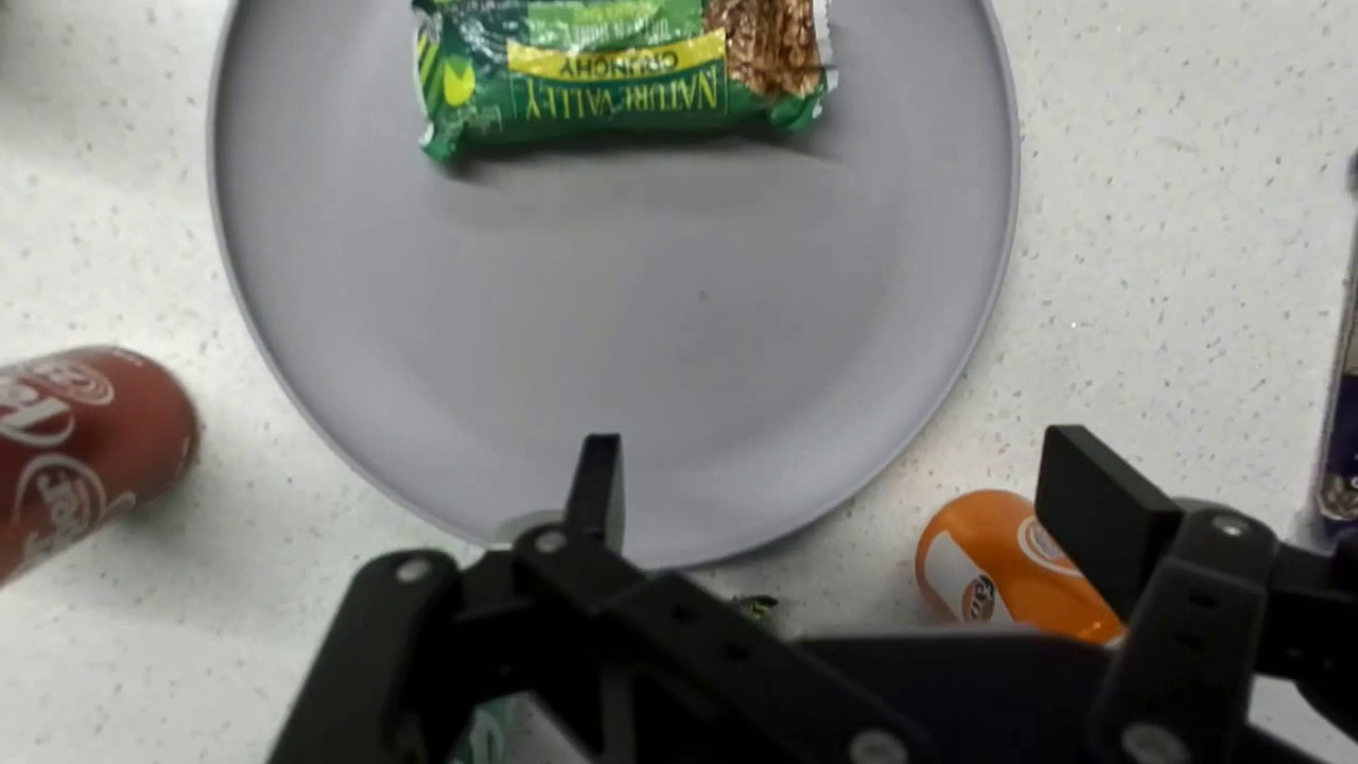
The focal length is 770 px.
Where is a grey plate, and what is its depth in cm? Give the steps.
Position in the image: (659, 308)
Edges: (230, 283), (1002, 283)
Apparent size = 1002 - 230 = 772 px
Real size ≈ 26.0 cm
Distance from the camera = focal length * real size / apparent size = 770 * 26.0 / 772 = 25.9 cm
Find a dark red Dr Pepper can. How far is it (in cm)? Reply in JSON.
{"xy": [90, 447], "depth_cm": 22.2}
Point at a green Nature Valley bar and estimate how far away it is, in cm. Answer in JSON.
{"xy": [626, 79], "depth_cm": 23.7}
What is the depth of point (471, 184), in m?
0.26
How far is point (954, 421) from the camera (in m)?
0.30
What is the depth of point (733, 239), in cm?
27.5
